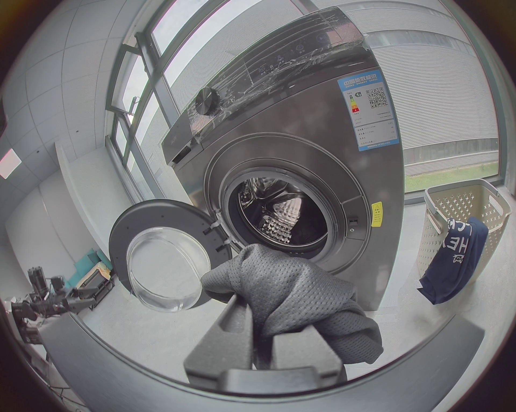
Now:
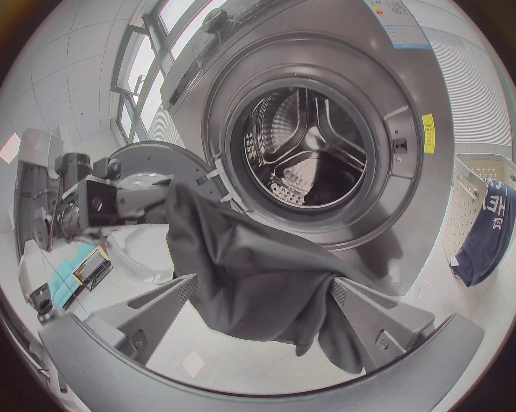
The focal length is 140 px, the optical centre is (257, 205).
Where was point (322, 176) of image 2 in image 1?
[306, 211]
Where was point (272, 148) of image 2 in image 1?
[263, 187]
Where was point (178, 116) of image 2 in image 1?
[181, 173]
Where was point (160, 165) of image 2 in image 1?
[172, 221]
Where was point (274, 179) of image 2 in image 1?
[265, 212]
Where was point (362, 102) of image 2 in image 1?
[325, 193]
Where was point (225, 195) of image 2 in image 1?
[225, 240]
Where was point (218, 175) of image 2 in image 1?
[219, 225]
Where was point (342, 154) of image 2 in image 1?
hidden
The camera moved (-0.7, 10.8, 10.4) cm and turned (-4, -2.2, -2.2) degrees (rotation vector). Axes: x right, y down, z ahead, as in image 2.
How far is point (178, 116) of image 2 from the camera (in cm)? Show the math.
Same point in image 1: (181, 173)
Lens distortion: too large to triangulate
Depth by eye ~ 32.4 cm
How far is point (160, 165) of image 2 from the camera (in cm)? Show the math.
Same point in image 1: (172, 221)
Lens distortion: too large to triangulate
Depth by eye ~ 29.3 cm
